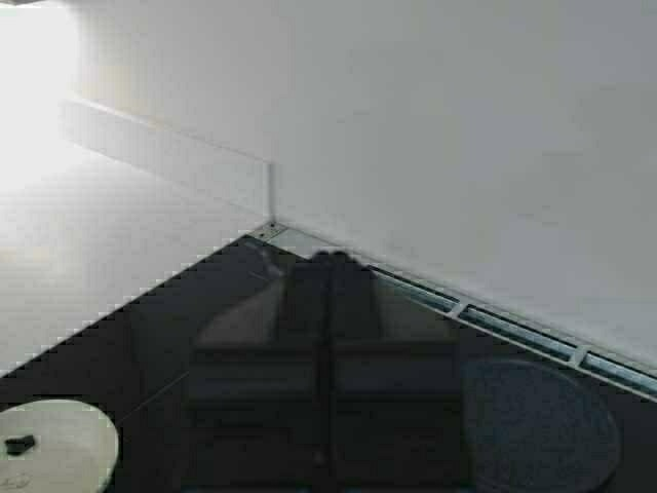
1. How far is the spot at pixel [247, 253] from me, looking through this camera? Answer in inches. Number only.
38.5
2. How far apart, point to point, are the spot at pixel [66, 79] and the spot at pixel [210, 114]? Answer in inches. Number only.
14.8
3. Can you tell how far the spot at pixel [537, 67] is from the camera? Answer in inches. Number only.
28.1
